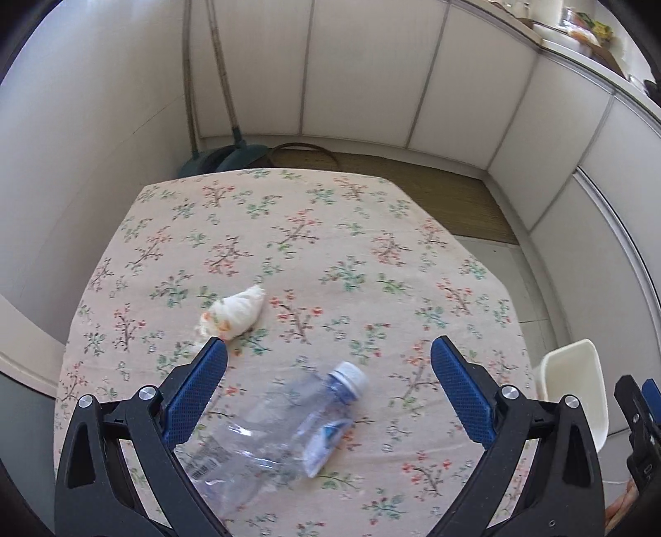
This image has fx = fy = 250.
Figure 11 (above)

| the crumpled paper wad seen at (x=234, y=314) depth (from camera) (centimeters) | 22 |
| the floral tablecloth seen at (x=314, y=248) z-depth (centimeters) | 31 |
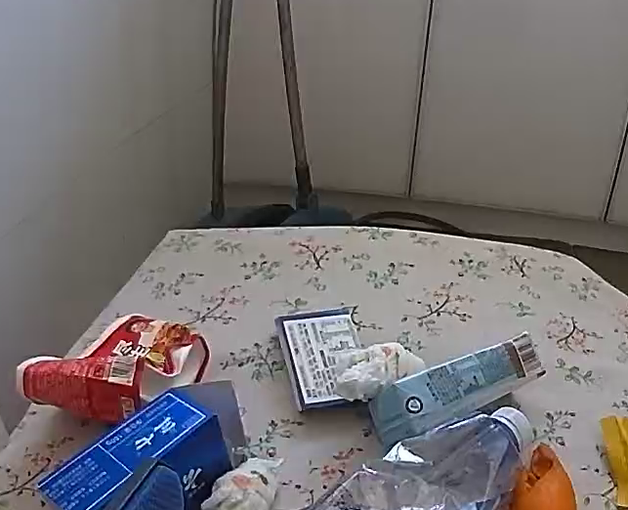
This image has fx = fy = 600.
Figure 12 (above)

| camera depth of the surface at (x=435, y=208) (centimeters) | 121 |
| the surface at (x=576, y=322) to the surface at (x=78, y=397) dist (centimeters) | 42 |
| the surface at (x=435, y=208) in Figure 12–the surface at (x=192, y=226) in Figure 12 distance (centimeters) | 48 |
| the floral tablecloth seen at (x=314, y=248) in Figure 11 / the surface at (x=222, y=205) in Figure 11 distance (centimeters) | 15 |
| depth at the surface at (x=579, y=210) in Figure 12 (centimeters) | 114 |
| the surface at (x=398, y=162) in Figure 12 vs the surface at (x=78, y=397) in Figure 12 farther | surface at (x=398, y=162) in Figure 12 |
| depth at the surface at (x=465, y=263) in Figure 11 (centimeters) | 35 |
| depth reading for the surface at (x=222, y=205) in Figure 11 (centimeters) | 32 |
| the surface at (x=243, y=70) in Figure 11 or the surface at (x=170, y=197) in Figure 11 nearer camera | surface at (x=170, y=197) in Figure 11 |
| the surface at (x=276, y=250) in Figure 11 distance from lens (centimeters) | 30 |
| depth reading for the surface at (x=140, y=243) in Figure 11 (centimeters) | 29 |
